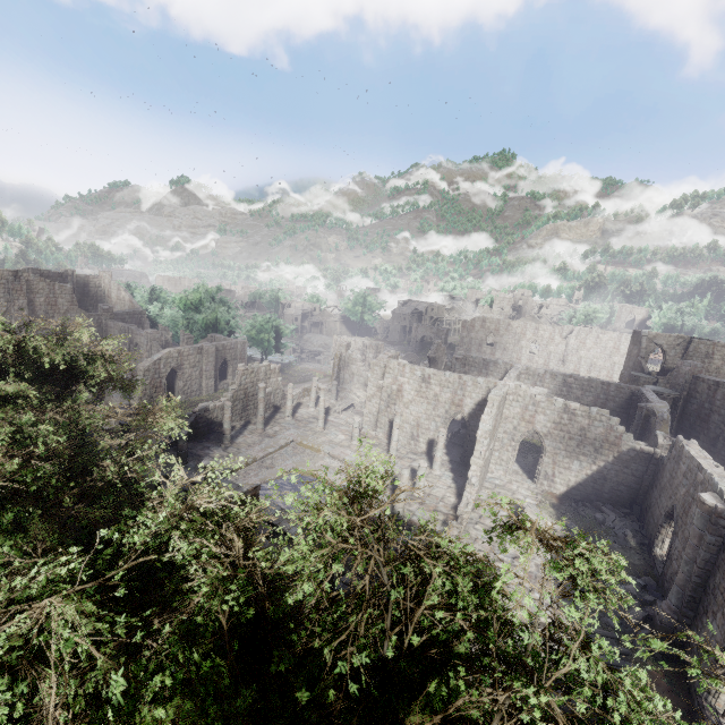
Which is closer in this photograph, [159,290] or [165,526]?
[165,526]

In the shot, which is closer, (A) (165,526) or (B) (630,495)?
(A) (165,526)

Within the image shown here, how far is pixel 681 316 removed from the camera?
71.6 meters

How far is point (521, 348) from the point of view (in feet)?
230

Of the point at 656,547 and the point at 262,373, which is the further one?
the point at 262,373

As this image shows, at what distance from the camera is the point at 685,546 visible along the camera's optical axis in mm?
15500

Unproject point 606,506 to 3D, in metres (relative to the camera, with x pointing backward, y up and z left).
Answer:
(-22.80, -9.08, -15.35)

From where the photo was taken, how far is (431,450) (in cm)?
2931

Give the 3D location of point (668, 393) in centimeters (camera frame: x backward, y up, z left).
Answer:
(-2906, -250, -2457)

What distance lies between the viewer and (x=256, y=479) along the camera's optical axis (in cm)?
2345

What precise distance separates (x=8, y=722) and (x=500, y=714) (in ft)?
21.5

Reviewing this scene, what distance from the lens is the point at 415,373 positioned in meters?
29.1

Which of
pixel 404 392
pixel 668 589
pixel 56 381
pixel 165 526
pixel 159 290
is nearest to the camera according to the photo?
pixel 165 526

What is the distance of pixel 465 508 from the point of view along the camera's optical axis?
21234 mm

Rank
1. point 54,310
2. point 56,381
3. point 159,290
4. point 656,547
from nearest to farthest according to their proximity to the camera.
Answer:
point 56,381 → point 656,547 → point 54,310 → point 159,290

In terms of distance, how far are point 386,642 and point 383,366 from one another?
2572cm

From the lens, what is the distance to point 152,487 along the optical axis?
13531mm

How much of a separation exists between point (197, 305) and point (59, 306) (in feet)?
66.6

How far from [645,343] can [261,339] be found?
4646 cm

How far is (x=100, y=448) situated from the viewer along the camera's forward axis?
9.73 meters

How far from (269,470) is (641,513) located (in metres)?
23.5

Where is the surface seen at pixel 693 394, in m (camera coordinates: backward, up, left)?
(-28.64, -2.55, -26.18)

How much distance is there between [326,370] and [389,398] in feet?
93.8
